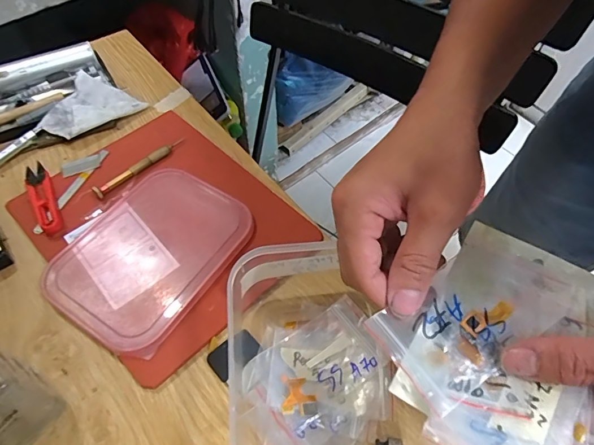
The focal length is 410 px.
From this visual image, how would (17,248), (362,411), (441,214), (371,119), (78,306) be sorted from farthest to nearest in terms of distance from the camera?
(371,119)
(17,248)
(78,306)
(362,411)
(441,214)

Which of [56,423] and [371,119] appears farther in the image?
[371,119]

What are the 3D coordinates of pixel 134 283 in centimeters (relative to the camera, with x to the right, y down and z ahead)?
(-14.0, 5.3, 35.9)

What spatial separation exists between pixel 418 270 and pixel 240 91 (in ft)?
2.670

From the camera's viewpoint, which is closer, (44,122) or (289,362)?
(289,362)

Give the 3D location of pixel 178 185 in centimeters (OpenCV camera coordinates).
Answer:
(-12.1, -3.8, 42.4)

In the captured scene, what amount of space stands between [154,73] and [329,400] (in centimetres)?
45.0

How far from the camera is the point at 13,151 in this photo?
440 mm

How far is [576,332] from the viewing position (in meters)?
0.228

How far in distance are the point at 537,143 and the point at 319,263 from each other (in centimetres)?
37.8

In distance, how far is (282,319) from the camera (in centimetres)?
35.1

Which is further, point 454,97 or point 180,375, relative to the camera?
point 180,375

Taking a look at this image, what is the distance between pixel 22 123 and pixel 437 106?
0.451m

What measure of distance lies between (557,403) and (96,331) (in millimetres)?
314

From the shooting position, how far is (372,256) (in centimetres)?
23.6

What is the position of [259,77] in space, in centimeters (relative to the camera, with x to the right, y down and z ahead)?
(-8.4, -32.7, 93.3)

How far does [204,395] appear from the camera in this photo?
31.9 centimetres

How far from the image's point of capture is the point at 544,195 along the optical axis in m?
0.517

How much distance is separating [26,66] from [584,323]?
594 millimetres

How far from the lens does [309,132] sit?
1.340m

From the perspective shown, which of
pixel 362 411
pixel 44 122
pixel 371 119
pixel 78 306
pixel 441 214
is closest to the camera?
pixel 441 214

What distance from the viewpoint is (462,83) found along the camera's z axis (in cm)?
23.9

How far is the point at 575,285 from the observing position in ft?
0.770
